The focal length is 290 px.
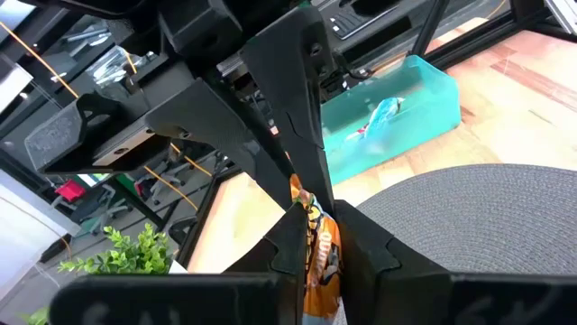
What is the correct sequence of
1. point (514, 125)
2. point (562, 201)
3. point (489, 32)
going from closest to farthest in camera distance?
point (562, 201) < point (514, 125) < point (489, 32)

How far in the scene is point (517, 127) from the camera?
1.198 feet

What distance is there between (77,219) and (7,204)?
0.692 meters

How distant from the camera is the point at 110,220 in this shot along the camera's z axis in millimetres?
3651

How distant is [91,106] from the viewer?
11.9cm

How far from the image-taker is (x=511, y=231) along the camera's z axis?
0.275m

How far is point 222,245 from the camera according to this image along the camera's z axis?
537mm

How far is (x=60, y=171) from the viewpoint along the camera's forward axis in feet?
0.407

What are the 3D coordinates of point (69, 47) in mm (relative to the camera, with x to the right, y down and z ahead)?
(-2296, -1221, 2990)

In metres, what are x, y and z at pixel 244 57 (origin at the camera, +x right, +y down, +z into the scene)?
(-0.017, -0.039, 0.106)

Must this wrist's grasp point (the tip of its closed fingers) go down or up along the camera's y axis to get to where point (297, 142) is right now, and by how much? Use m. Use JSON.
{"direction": "up", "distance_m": 0.028}

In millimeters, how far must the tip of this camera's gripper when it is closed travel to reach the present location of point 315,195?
10

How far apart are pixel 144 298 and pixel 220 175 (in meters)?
0.751

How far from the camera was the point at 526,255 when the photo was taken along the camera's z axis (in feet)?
0.831

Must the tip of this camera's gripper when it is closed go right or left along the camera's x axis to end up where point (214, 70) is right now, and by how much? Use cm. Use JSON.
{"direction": "left", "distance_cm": 4.2}

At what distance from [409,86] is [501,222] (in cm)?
34.1

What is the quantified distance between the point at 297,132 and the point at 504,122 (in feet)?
1.288

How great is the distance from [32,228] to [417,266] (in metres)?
4.635

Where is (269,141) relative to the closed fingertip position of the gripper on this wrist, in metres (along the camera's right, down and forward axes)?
(-0.020, -0.029, 0.017)

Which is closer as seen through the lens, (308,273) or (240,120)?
(308,273)

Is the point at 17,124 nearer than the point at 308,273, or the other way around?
the point at 308,273

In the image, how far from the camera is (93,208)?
367.1cm

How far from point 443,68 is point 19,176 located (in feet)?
14.716

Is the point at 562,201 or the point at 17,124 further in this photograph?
the point at 17,124

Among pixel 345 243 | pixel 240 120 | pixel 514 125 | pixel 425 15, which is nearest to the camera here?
pixel 345 243

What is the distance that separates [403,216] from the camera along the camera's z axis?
35.9 centimetres

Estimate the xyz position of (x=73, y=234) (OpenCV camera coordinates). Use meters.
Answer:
(-2.775, 0.877, 3.676)
